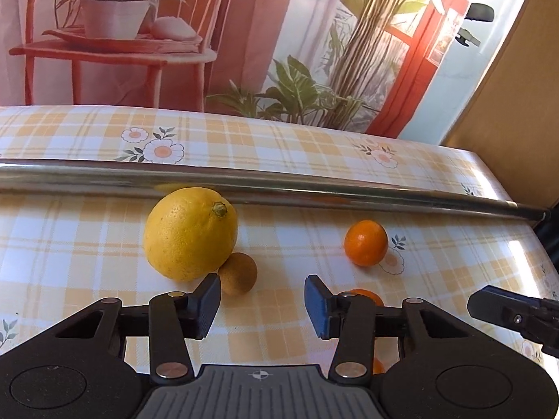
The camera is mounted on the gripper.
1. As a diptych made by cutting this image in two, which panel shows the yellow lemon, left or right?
left
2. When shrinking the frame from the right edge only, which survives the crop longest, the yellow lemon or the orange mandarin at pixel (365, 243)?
the yellow lemon
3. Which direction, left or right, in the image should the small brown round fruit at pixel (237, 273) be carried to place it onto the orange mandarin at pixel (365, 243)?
right
